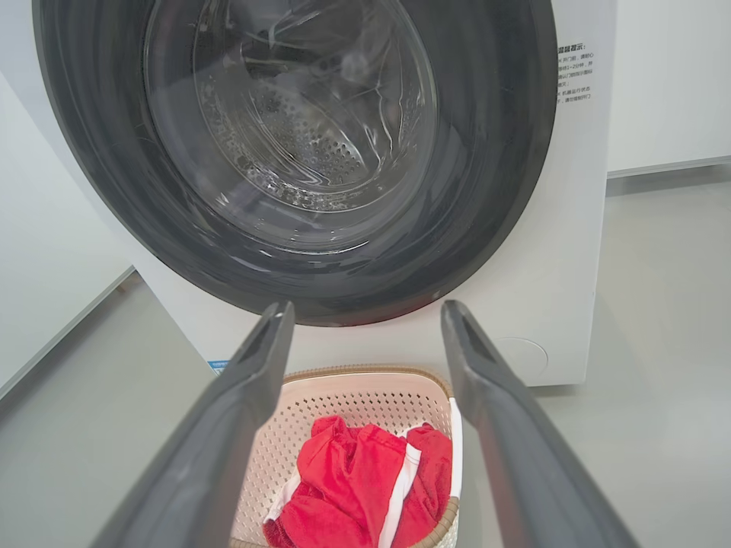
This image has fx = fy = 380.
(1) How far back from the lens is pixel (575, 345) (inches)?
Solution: Roughly 19.9 inches.
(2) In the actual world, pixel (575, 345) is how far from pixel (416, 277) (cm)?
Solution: I get 26.2 centimetres.
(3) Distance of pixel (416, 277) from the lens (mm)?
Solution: Roughly 440 millimetres.
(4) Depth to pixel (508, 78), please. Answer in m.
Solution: About 0.336 metres from the camera.
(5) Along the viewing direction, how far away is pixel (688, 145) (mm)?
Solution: I'd say 868 millimetres.
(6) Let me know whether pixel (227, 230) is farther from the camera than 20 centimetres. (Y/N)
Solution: Y
